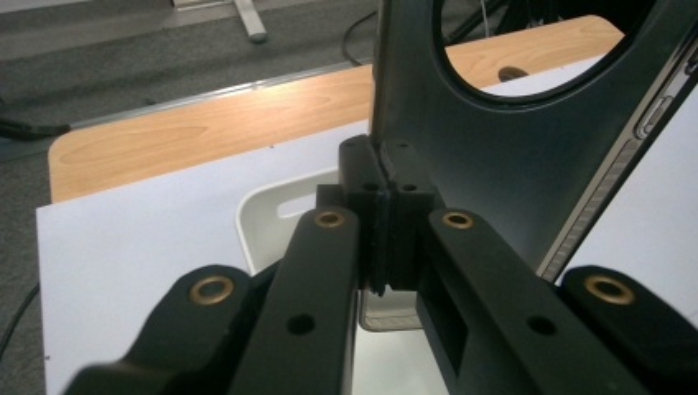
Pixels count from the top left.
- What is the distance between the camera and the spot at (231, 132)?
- Looks like 38.3 centimetres.
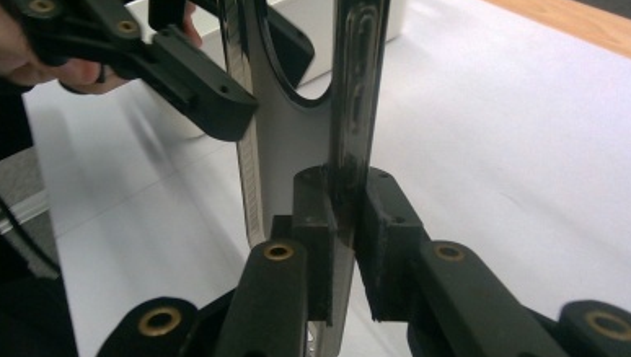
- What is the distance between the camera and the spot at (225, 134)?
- Looks like 11.6 centimetres.
